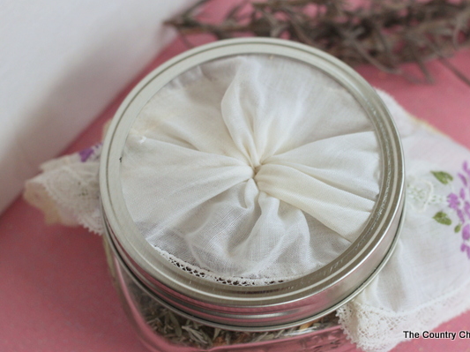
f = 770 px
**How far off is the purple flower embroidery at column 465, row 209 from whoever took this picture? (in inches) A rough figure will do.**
Around 10 inches.

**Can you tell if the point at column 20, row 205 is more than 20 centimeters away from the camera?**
Yes.

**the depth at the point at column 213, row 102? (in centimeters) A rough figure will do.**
Around 24 centimeters.

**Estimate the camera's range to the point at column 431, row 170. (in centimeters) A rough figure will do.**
Around 25 centimeters.

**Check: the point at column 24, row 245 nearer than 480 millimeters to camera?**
Yes.

